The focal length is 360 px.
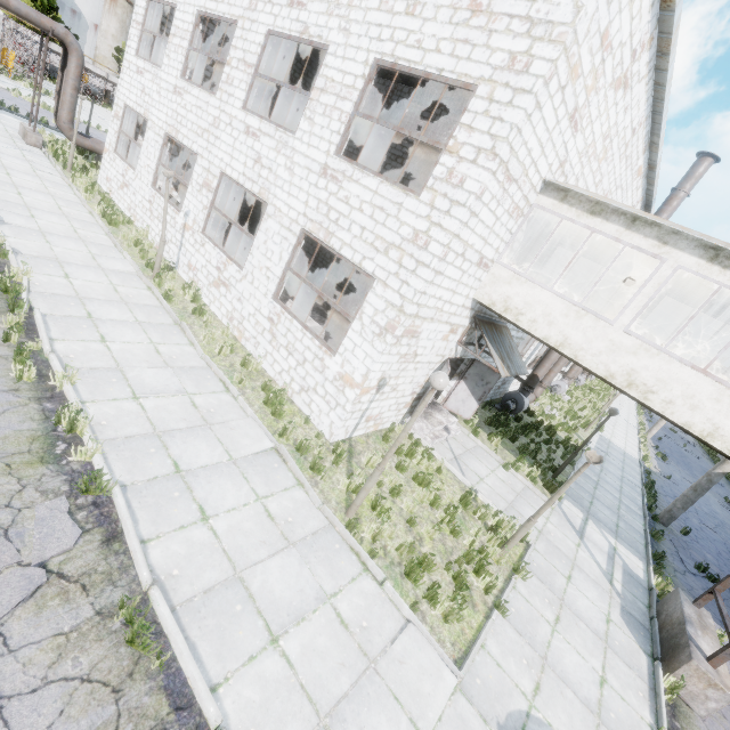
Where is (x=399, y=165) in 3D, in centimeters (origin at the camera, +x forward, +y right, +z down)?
(1848, 176, -1008)

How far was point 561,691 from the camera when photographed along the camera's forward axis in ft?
20.2

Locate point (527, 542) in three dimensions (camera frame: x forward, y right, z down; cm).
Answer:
(941, 419, 457)

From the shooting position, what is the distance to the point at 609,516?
13602 mm

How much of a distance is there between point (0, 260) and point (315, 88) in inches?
343

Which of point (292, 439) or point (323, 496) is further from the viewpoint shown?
point (292, 439)

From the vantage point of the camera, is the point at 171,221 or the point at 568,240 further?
the point at 171,221

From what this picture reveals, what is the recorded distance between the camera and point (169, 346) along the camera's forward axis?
9.12m

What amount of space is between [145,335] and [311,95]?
7.35 m

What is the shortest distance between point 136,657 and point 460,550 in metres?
6.11

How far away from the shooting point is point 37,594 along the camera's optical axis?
3.97 m

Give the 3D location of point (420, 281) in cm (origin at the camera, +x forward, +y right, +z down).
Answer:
(748, 113, -172)

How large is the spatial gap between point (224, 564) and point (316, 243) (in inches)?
770

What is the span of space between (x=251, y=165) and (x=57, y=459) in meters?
9.08

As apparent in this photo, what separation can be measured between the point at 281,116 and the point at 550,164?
1916cm

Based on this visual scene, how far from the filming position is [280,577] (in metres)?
5.43

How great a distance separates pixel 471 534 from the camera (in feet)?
28.2

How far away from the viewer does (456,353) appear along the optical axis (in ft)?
36.9

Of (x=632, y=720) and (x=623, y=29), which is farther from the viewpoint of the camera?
(x=623, y=29)

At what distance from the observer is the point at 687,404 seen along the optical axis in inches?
277

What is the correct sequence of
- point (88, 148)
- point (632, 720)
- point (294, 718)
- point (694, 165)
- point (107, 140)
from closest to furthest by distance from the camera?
1. point (294, 718)
2. point (632, 720)
3. point (694, 165)
4. point (107, 140)
5. point (88, 148)

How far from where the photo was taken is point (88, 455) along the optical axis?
18.1ft

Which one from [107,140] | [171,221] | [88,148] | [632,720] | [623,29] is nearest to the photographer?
[632,720]
